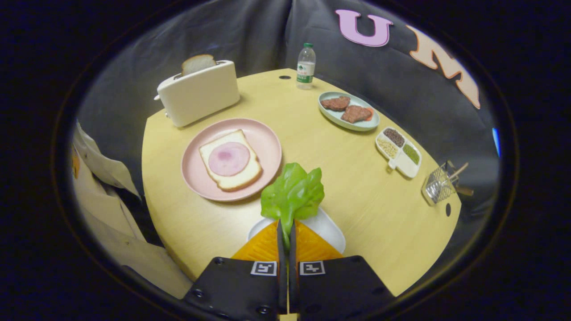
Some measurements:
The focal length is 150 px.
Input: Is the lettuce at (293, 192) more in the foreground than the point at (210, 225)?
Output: Yes.
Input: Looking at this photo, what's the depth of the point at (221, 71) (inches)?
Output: Estimated at 10.0in.
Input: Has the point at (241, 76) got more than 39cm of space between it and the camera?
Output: Yes.
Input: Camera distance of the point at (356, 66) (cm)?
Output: Roughly 44.7cm from the viewpoint.
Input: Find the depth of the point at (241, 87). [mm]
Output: I'd say 471mm.
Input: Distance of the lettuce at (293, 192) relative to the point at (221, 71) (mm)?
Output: Roughly 359mm.
